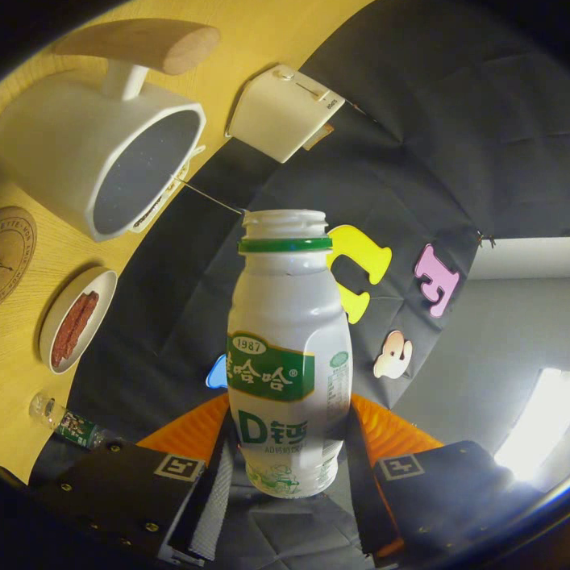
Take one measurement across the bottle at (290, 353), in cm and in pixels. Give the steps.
Actual span ≈ 5.0 cm
Edge pixels: (226, 353), (351, 353)
Apparent span = 351 - 226 = 125 px
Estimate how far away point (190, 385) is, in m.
0.773
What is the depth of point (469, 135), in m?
0.678
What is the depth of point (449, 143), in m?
0.790
